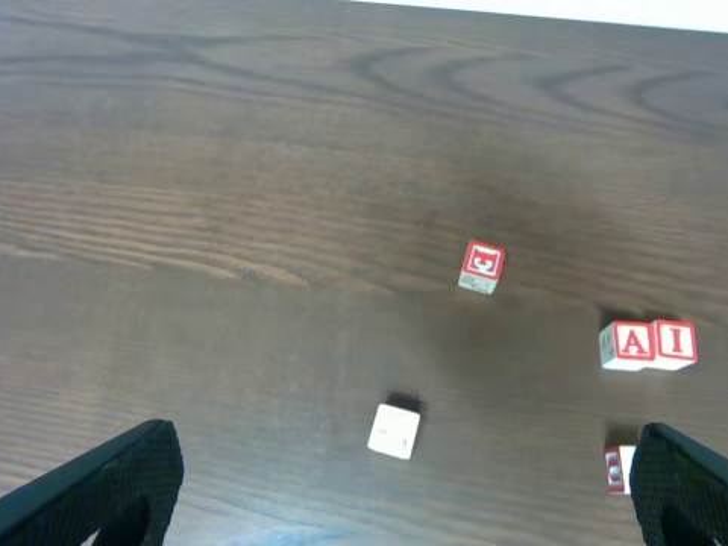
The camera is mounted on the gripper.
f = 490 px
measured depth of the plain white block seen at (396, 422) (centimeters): 34.6
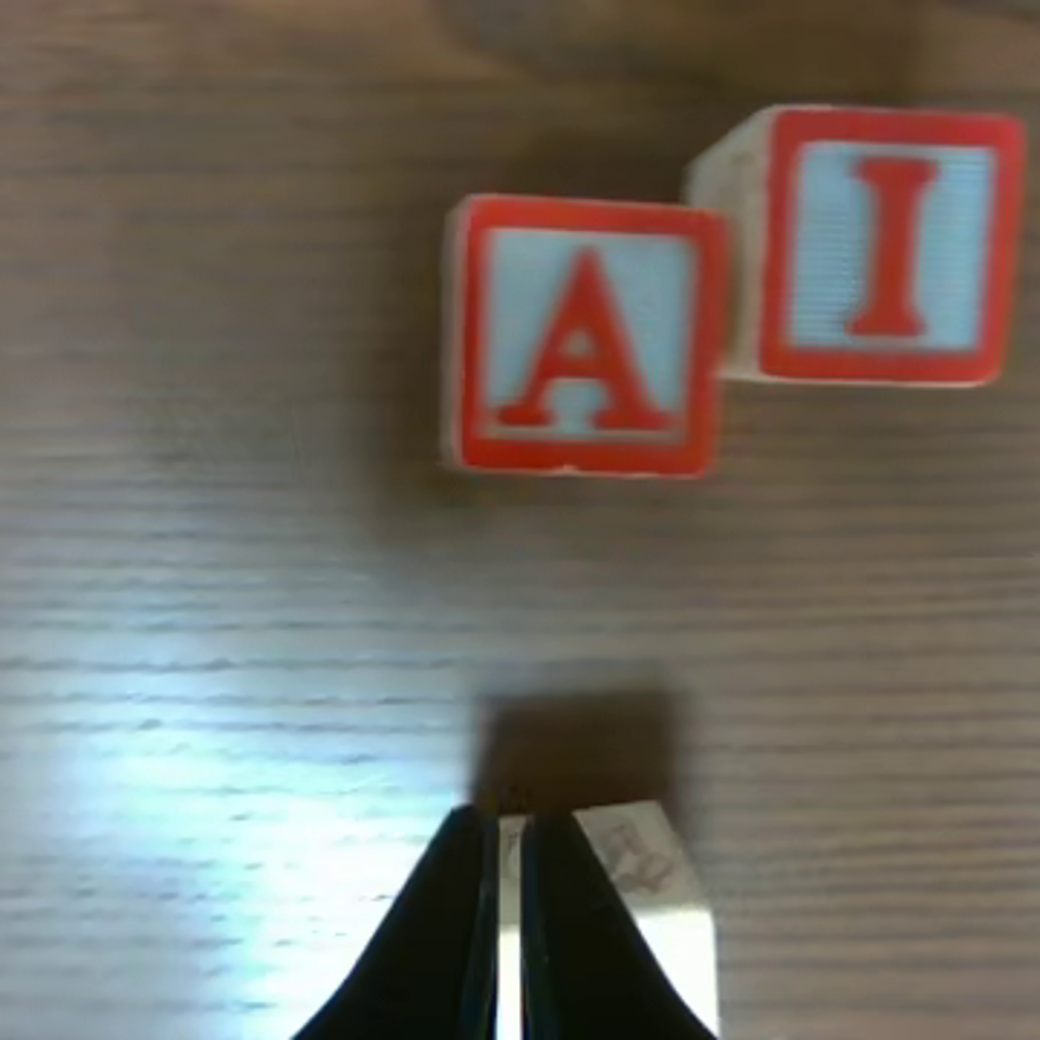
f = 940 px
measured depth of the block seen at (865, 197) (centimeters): 10.2
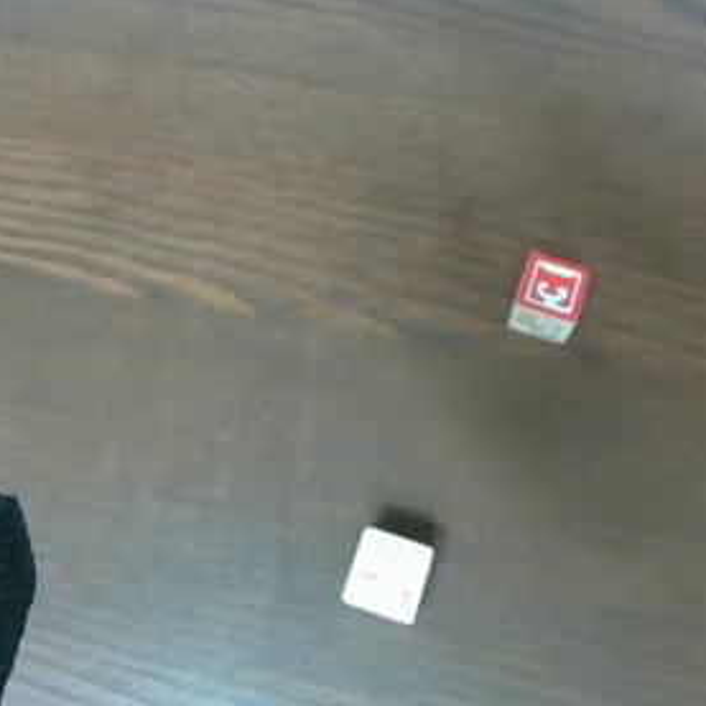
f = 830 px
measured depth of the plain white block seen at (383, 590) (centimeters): 33.5
